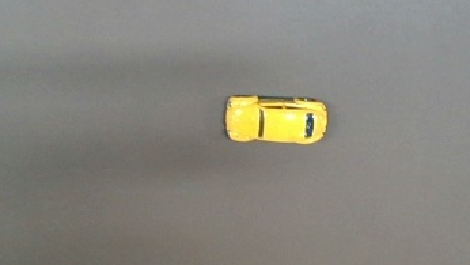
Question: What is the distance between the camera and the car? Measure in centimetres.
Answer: Estimated at 54.4 cm.

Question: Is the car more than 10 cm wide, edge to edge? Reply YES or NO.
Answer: NO.

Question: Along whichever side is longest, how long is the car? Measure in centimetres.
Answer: Somewhere around 10.9 cm.

